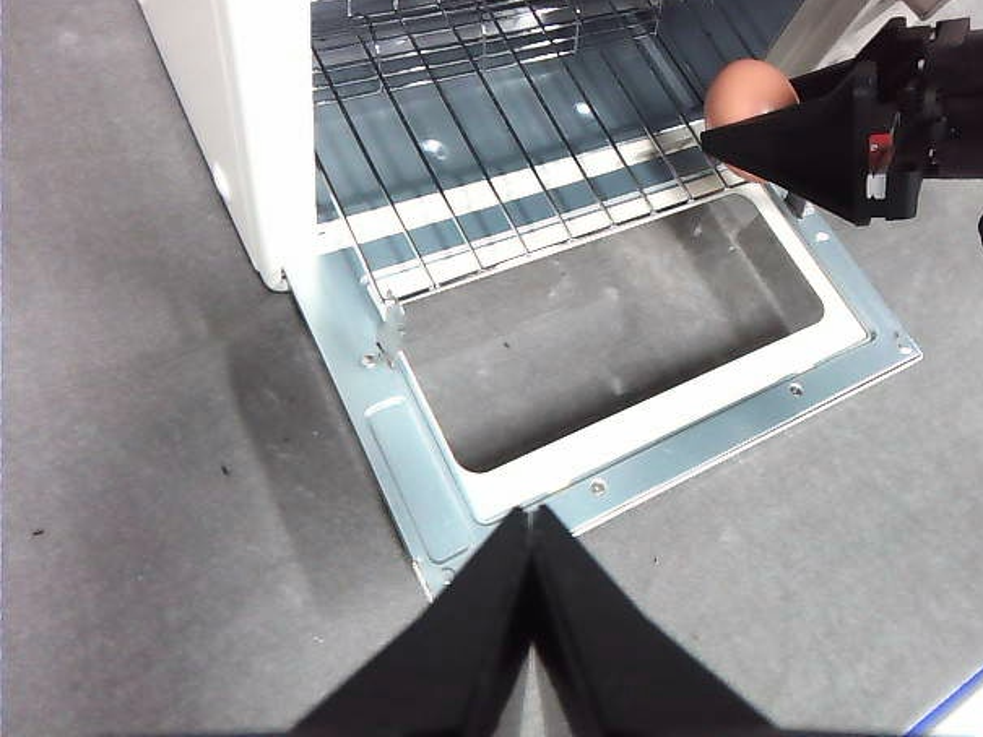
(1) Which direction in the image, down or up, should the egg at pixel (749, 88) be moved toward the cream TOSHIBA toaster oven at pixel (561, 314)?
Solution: down
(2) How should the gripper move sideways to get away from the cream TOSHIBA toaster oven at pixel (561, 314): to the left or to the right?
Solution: left
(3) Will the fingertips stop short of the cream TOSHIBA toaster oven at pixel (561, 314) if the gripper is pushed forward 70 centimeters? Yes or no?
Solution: no
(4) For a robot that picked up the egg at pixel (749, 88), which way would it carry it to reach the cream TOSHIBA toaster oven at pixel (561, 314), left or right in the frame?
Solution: left
